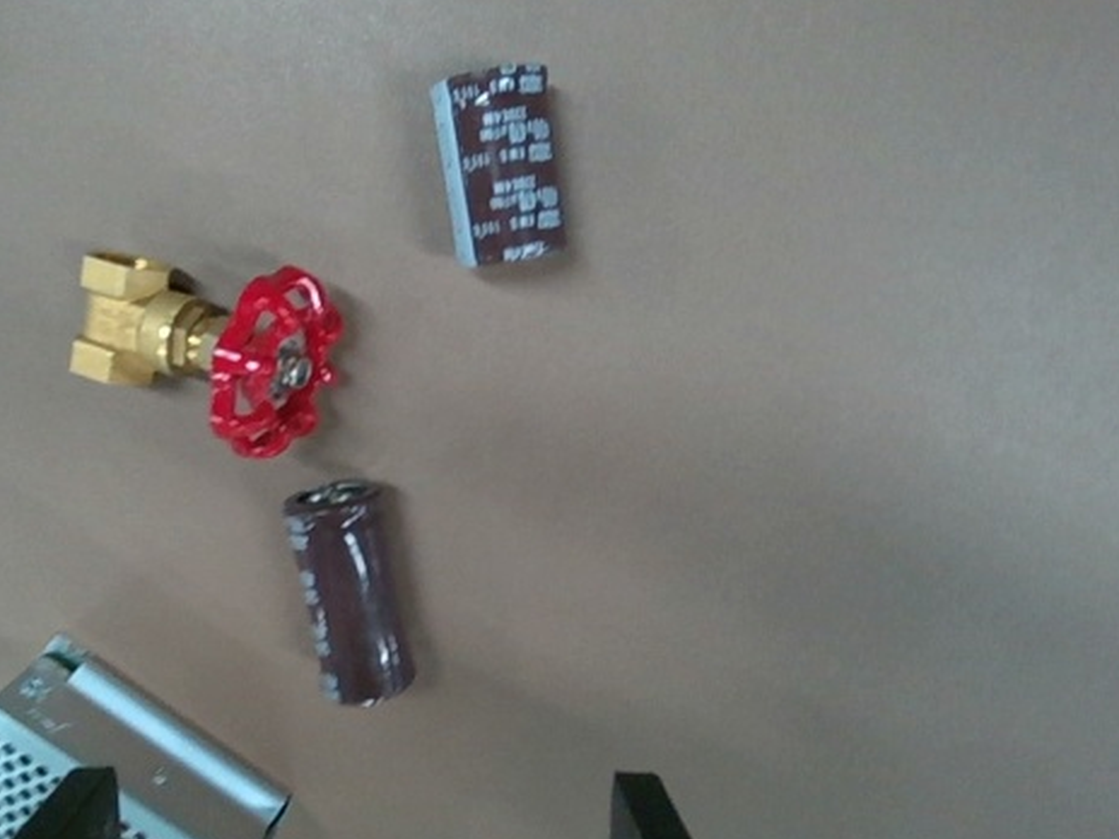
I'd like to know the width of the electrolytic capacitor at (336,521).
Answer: 26mm.
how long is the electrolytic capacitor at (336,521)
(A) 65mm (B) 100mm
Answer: (A)
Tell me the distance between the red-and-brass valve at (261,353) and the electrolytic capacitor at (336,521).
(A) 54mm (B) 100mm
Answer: (A)
